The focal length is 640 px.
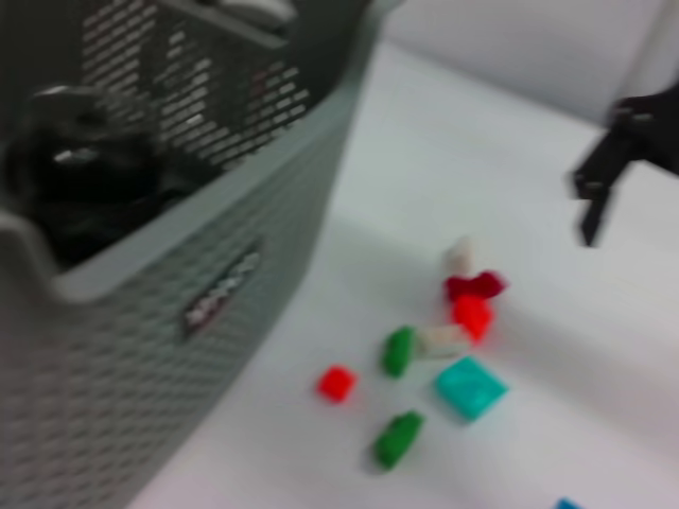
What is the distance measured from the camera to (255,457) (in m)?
0.319

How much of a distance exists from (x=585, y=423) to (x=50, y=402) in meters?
0.324

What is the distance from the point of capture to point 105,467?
0.239 m

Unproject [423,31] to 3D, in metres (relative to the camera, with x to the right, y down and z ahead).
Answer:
(0.120, -0.298, 0.849)

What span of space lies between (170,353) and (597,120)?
0.751 metres

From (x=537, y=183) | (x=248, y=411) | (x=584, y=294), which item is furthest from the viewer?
(x=537, y=183)

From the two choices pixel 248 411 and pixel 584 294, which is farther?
pixel 584 294

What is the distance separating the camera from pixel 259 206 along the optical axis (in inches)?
10.17

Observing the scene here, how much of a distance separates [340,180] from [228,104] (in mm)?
159

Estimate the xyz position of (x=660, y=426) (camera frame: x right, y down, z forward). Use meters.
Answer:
(0.209, 0.107, 0.416)

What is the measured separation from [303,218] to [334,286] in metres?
0.108

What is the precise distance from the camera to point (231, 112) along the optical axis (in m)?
0.429

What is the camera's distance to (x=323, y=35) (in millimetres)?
378

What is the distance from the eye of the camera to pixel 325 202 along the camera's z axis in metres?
0.384

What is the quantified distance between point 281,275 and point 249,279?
0.062 metres

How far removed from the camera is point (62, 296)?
16.1 cm

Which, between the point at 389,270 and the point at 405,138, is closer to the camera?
the point at 389,270

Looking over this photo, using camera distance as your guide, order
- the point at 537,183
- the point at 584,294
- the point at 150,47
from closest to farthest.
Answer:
the point at 150,47
the point at 584,294
the point at 537,183

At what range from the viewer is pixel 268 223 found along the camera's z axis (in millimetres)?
282

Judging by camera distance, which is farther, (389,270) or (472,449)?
(389,270)

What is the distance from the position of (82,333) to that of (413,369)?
0.824 feet

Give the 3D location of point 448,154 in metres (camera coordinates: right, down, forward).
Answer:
(0.119, -0.108, 0.665)

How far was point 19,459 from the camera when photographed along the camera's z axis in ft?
0.610
